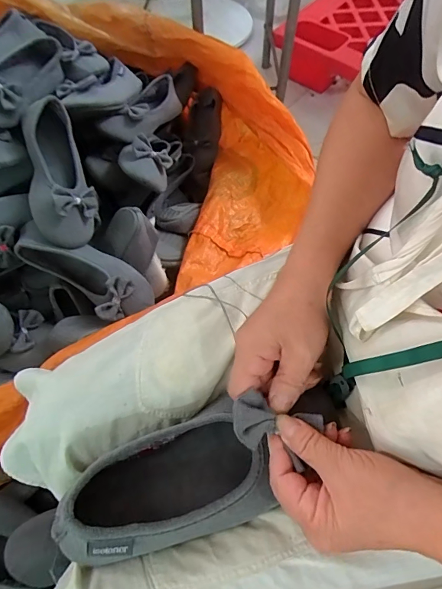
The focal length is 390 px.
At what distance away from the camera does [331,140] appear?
34.7 centimetres

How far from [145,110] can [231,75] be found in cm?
20.7

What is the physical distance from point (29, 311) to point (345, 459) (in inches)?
22.76

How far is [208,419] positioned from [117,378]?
90 millimetres

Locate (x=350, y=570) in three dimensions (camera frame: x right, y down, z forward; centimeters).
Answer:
(9.5, 20.3, 28.3)

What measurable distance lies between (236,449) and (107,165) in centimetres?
61.0

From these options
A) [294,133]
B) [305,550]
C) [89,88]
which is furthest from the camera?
[294,133]

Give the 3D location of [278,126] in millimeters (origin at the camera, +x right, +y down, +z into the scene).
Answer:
(119, -351, 803)

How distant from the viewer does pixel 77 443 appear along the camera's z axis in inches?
12.81

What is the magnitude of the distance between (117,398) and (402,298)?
241 millimetres

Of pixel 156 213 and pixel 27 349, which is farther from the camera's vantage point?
pixel 156 213

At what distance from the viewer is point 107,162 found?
0.75 meters

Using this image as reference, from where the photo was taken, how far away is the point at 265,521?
12.05 inches

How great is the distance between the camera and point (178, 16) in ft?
5.32

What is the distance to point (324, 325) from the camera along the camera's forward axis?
29.7cm

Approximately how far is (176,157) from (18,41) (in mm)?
351

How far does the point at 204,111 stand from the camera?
3.261ft

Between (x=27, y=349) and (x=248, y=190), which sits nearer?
(x=27, y=349)

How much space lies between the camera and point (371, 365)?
0.24 m

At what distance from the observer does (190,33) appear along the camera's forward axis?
86.8cm

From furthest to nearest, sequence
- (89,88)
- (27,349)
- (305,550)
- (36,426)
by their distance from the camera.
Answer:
(89,88)
(27,349)
(36,426)
(305,550)

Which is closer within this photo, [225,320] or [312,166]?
[225,320]

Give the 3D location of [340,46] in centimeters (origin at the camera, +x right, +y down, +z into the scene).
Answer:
(35.7, -74.1, 115.0)
